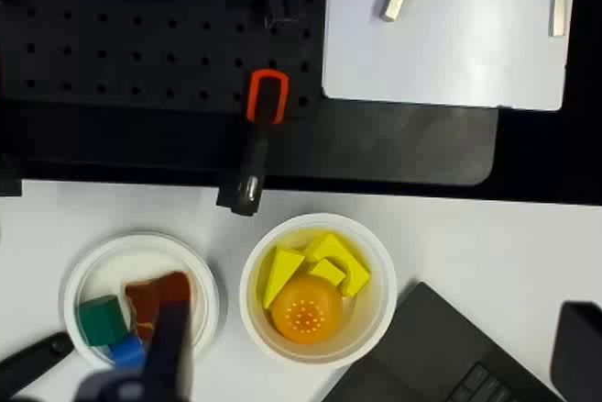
Query: In a smallest-to-largest lineup, would putting the bowl at column 368, row 314 after the green block at column 99, row 314 be a mistake?
Result: no
Query: If both were moved onto an empty tray, which would take up less of its surface, the bowl at column 368, row 314 or the green block at column 99, row 314?
Result: the green block
